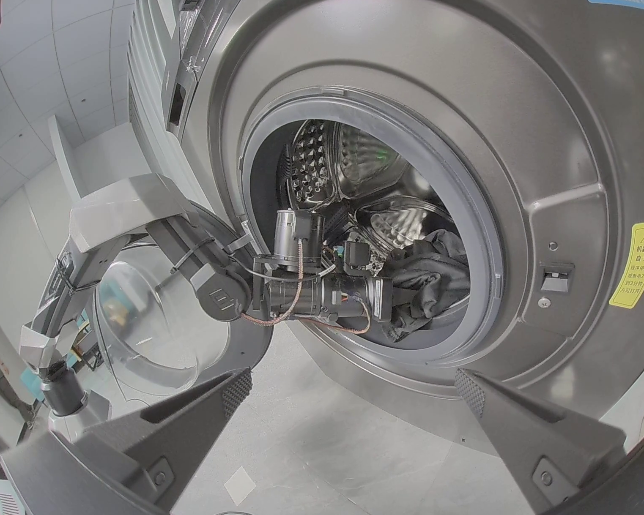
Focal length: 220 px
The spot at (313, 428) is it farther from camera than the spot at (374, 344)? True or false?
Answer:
true
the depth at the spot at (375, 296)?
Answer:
0.249 m
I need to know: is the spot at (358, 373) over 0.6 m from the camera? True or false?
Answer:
false
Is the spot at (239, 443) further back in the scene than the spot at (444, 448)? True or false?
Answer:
true
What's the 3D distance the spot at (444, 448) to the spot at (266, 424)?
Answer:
0.506 m
